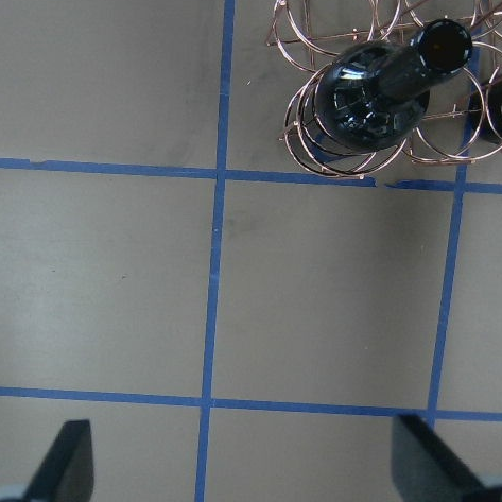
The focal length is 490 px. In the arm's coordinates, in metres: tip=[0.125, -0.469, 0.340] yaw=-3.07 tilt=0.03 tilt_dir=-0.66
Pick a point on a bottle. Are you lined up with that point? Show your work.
Bottle: pixel (373, 93)
Going straight down, the gripper lands at: (221, 278)
Error right in the picture ≈ 0.091 m
Error up in the picture ≈ 0.139 m
Picture right, in the arm's axes = (cos(yaw), sin(yaw)) = (cos(-3.07), sin(-3.07)) = (-0.997, -0.072)
Picture up, in the arm's axes = (-sin(yaw), cos(yaw)) = (0.072, -0.997)
Move = error right × picture right + error up × picture up = 0.091 × (-0.997, -0.072) + 0.139 × (0.072, -0.997) = (-0.081, -0.145) m
Goal = tip + move = (0.125, -0.469) + (-0.081, -0.145) = (0.044, -0.614) m
Length of the move = √((-0.081)² + (-0.145)²) = 0.166 m
Lined up (within 0.02 m)? 0.166 ≥ 0.02, so no
